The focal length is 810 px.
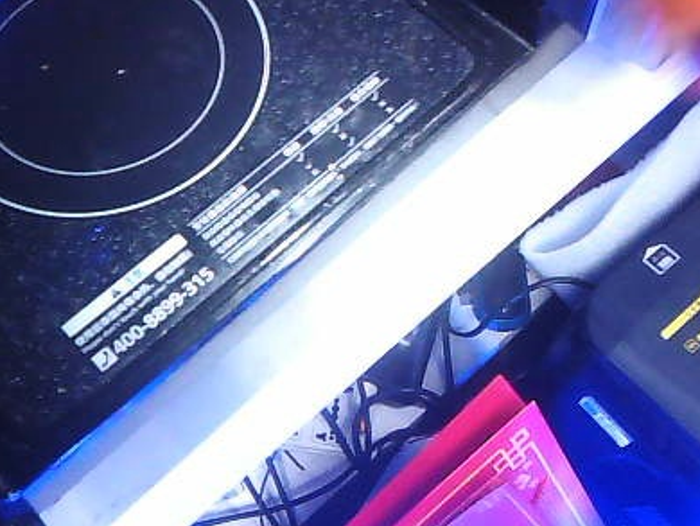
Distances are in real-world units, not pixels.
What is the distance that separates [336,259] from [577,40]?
6.69 inches

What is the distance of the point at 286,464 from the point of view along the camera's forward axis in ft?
2.46

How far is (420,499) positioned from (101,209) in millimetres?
324

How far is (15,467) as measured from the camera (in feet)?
0.99

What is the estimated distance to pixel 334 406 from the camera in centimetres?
75.6

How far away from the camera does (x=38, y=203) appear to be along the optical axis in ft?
1.16

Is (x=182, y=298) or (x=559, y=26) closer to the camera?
(x=182, y=298)

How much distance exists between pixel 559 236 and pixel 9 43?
1.454ft

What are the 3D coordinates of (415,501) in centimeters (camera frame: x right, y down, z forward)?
(4.6, 16.7, 56.5)

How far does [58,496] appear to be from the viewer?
0.32 meters

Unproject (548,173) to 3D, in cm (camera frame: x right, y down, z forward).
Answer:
(9.9, -4.5, 41.2)

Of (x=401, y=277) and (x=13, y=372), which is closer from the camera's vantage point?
(x=13, y=372)

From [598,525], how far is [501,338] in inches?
7.31

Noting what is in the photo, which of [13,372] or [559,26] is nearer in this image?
[13,372]

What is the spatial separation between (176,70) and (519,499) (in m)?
0.40

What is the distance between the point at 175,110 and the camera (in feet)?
1.22

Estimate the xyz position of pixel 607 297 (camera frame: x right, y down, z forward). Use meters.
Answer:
(0.199, 0.027, 0.637)

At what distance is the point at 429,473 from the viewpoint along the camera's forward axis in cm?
56.6

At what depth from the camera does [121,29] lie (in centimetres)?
39.4

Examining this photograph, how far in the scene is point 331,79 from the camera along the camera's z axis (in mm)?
376

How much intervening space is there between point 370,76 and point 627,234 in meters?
0.37
